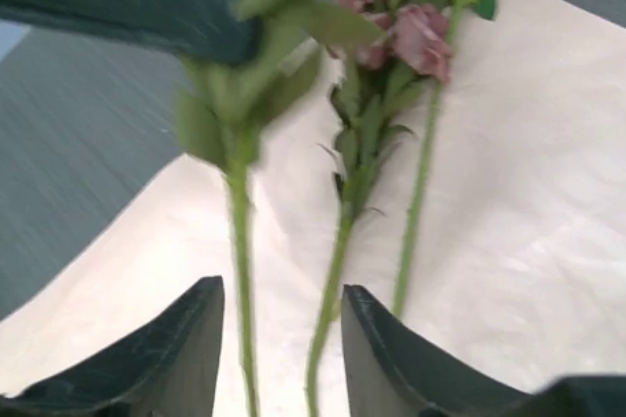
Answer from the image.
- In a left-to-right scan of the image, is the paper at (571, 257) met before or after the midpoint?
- After
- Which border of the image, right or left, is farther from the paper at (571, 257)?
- Left
